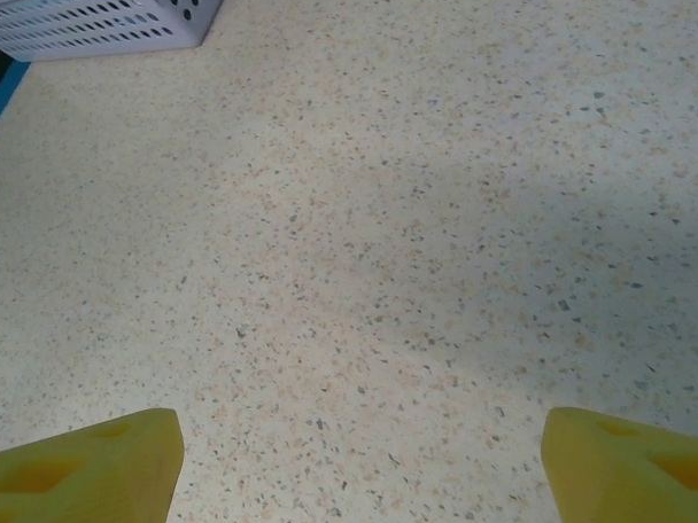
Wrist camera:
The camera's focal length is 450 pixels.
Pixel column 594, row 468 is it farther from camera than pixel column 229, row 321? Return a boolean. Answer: false
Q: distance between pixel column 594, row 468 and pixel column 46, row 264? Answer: 16.2 inches
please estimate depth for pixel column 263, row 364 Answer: 9.5 inches
